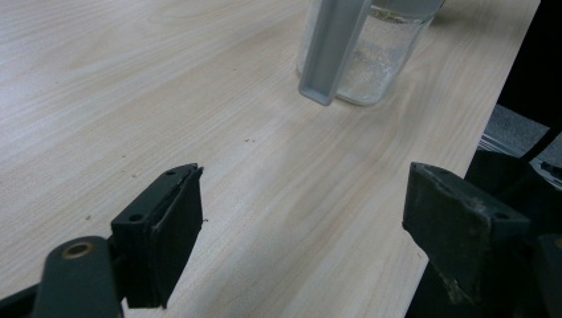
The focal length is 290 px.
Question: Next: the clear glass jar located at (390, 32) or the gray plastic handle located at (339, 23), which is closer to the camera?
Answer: gray plastic handle

